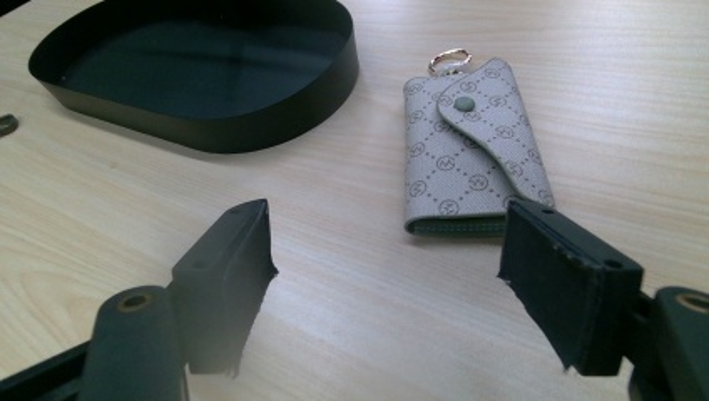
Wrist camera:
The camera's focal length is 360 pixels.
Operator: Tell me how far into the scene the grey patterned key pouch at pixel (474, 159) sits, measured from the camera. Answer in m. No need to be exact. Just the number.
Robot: 0.17
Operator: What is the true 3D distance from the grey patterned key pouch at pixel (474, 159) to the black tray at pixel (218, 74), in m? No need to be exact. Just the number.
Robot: 0.22
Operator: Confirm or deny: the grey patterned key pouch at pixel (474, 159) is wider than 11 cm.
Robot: no
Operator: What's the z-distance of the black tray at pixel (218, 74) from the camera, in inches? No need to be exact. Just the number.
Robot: 11
